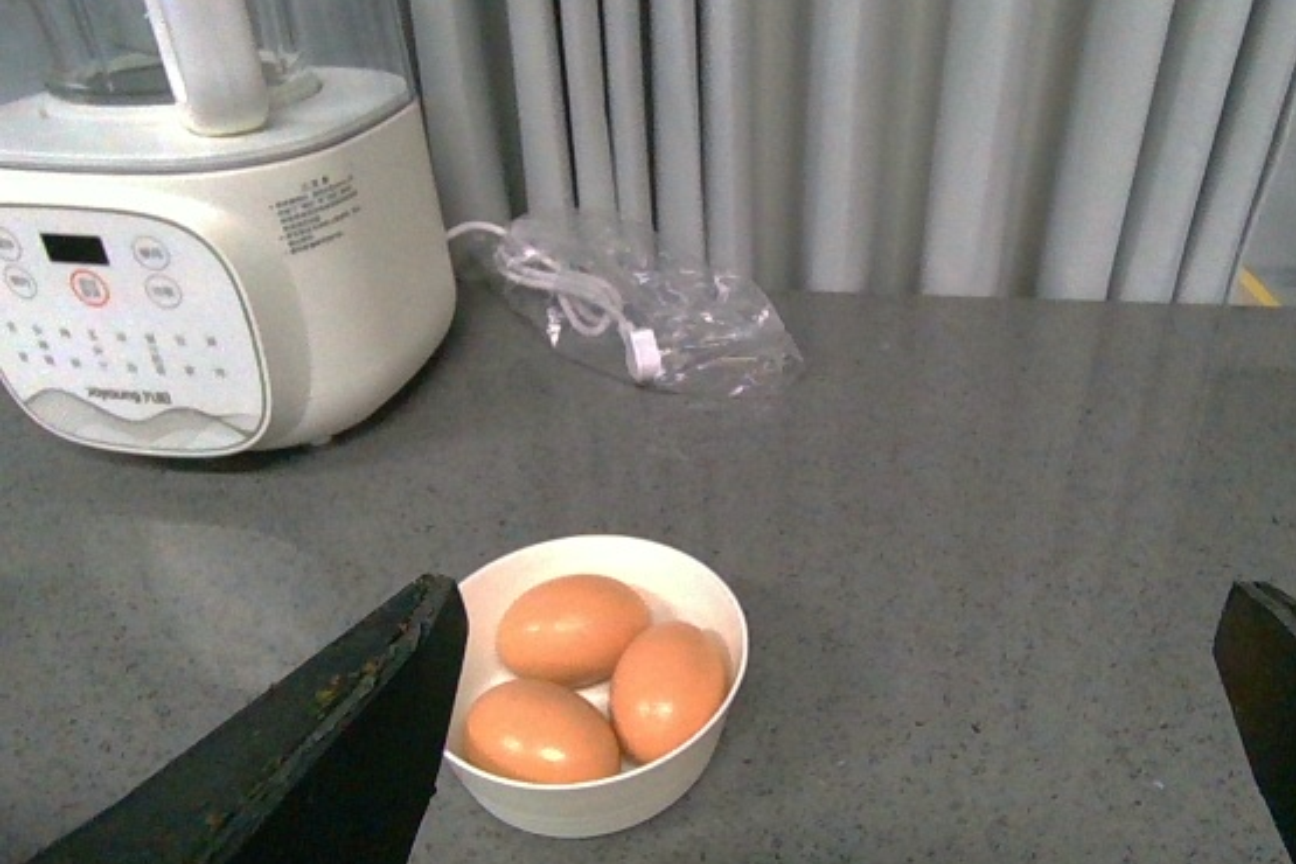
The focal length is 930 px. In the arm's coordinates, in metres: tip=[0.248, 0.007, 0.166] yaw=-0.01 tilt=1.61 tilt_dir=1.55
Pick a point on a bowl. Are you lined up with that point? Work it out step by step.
Bowl: at (587, 802)
Where the gripper would land, going straight down: below the picture
Error right in the picture: about -0.063 m
Error up in the picture: about 0.120 m
Picture right, in the arm's axes = (cos(yaw), sin(yaw)) = (cos(-0.01), sin(-0.01)) = (1.000, -0.010)
Picture up, in the arm's axes = (-sin(yaw), cos(yaw)) = (0.010, 1.000)
Move = error right * picture right + error up * picture up = -0.063 * (1.000, -0.010) + 0.120 * (0.010, 1.000) = (-0.062, 0.121) m
Target = tip + move = (0.248, 0.007) + (-0.062, 0.121) = (0.186, 0.128) m
Length of the move = sqrt((-0.062)^2 + 0.121^2) = 0.136 m
Lined up (within 0.02 m)? 0.136 >= 0.02, so no
